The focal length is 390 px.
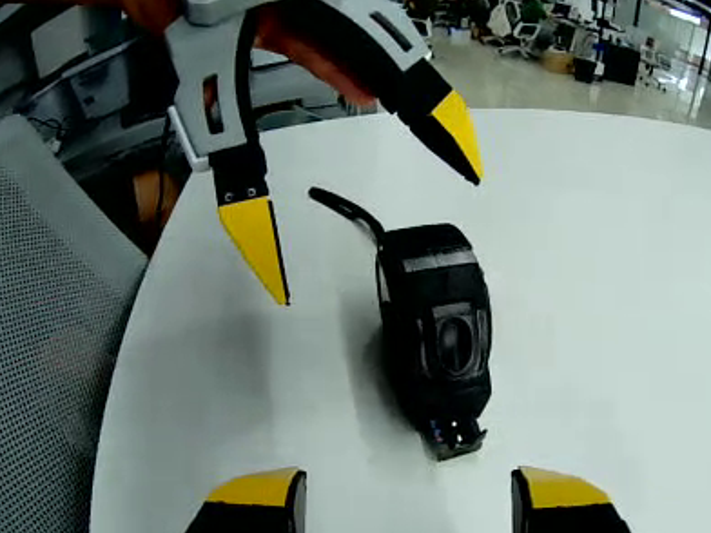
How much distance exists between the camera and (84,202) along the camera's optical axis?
0.28 metres

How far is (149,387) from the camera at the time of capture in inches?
8.73

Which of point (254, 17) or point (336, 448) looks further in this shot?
point (336, 448)

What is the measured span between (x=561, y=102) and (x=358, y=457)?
12.302 ft

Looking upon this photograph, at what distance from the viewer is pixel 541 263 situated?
0.28 m

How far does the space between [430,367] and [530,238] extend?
0.19 m

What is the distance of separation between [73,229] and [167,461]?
8.50 inches

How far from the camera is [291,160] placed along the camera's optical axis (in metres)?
0.45

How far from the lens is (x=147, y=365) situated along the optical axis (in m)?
0.24

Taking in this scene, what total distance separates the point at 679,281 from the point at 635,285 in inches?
2.13

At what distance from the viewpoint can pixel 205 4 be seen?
11.2cm

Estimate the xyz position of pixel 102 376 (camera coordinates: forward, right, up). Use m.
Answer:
(0.253, -0.208, -0.083)

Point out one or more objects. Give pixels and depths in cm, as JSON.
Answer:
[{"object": "tape measure", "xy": [434, 323], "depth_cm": 16.1}]

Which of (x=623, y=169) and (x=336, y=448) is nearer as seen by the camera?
(x=336, y=448)

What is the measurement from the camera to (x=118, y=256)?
31.3cm

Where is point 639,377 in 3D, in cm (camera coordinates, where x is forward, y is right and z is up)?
(18.8, 17.9, -6.9)

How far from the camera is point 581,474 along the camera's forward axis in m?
0.15

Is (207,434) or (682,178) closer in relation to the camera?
(207,434)
